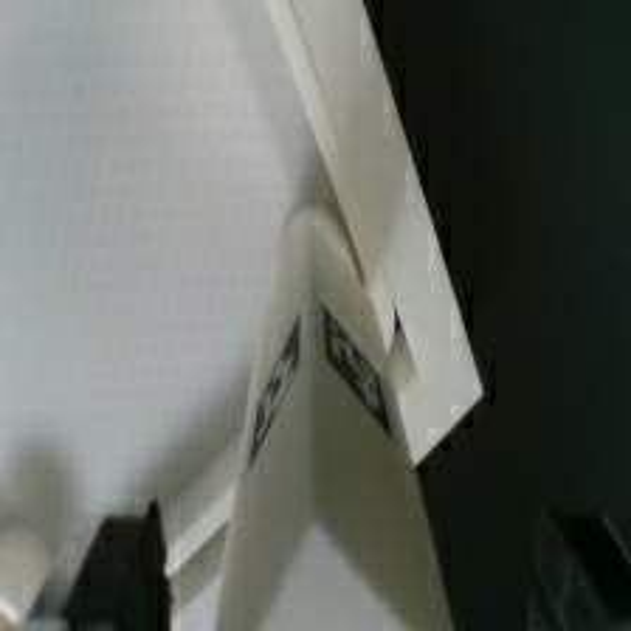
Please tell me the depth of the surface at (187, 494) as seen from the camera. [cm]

About 21.1 cm from the camera.

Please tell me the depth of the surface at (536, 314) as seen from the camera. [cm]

About 20.9 cm from the camera.

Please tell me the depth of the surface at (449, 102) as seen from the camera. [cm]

About 18.8 cm from the camera.

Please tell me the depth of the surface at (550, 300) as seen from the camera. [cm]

About 20.8 cm from the camera.

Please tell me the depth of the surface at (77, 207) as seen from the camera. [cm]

About 18.4 cm from the camera.

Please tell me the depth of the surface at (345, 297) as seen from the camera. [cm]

About 14.1 cm from the camera.

